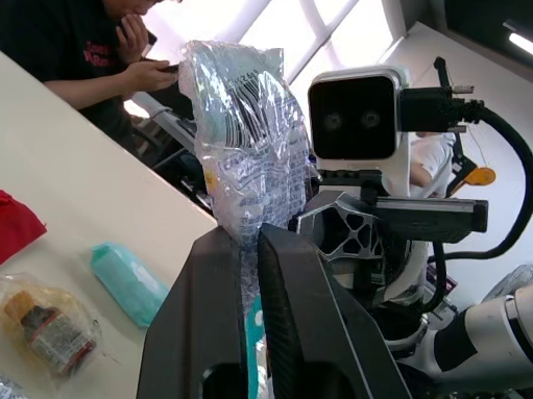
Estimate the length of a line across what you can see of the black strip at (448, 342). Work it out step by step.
Actual span: about 2.8 cm
Endpoints: (434, 346), (468, 337)
Apparent span = sqrt((468 - 434)^2 + (346 - 337)^2) = 35 px
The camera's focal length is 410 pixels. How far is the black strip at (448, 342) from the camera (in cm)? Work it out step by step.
Distance from the camera = focal length * actual span / apparent span = 410 * 2.8 / 35 = 32.8 cm
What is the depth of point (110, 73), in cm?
98.3
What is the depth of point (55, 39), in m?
0.89
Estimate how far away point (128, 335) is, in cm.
32.4
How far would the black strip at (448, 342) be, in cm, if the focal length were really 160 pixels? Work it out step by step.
Distance from the camera = focal length * actual span / apparent span = 160 * 2.8 / 35 = 12.8 cm
